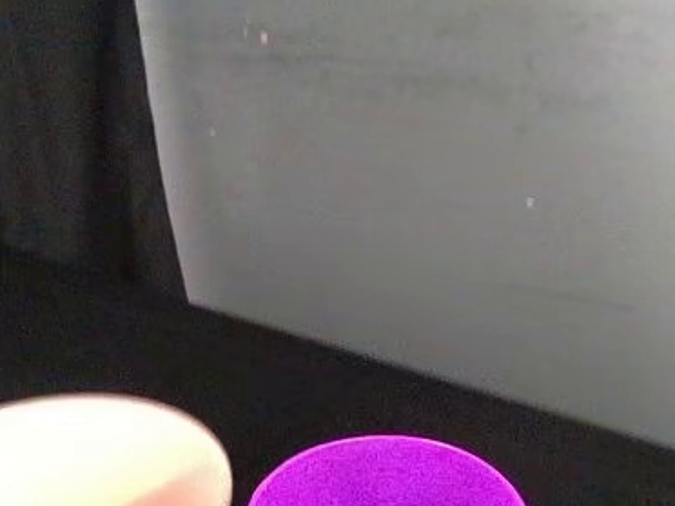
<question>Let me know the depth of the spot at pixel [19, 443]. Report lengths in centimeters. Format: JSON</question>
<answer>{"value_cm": 28.0}</answer>
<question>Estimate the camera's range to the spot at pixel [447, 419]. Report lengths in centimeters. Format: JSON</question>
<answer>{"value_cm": 41.1}</answer>
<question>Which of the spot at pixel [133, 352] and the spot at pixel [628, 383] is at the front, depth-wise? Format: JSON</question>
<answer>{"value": "spot at pixel [133, 352]"}</answer>
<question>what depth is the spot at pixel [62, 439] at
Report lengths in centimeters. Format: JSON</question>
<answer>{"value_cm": 28.6}</answer>
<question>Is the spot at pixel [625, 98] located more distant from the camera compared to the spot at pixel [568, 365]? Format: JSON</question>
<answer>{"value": false}</answer>
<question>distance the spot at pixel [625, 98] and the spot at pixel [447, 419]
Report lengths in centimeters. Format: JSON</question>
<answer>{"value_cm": 37.0}</answer>
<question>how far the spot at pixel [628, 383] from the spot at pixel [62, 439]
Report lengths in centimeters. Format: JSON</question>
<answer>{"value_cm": 57.9}</answer>
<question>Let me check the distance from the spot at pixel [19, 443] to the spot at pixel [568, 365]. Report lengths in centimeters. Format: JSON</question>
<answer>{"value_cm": 58.0}</answer>
